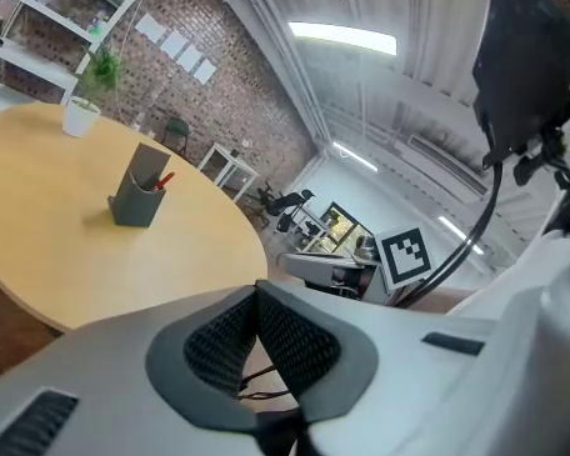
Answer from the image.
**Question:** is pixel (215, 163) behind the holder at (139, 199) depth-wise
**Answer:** Yes

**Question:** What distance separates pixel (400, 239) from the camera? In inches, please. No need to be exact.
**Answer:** About 8 in

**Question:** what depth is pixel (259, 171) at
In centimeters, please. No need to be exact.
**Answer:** About 408 cm

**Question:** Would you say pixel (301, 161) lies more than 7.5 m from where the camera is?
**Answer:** No

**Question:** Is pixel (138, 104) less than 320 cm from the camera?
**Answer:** Yes

